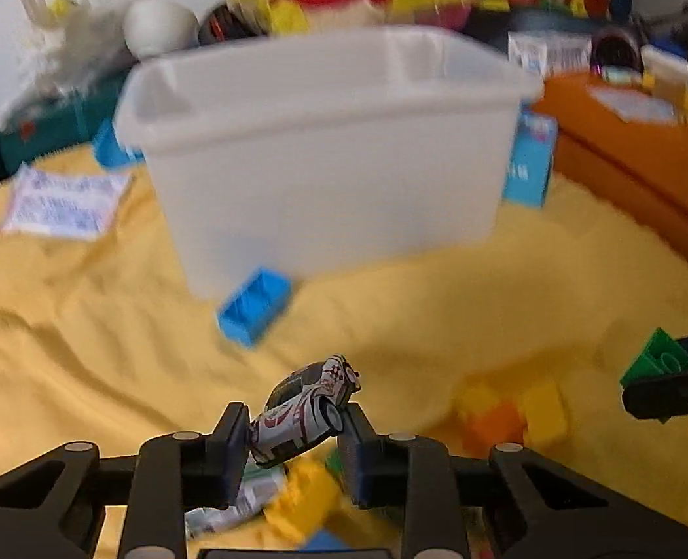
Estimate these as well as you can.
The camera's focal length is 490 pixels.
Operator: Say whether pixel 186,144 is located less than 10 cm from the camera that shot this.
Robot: No
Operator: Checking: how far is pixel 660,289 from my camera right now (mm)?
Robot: 317 mm
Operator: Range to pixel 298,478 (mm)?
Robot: 203 mm
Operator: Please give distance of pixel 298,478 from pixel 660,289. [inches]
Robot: 11.7 in
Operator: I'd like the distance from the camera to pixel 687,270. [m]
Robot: 0.328 m
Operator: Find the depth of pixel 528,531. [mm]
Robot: 65 mm
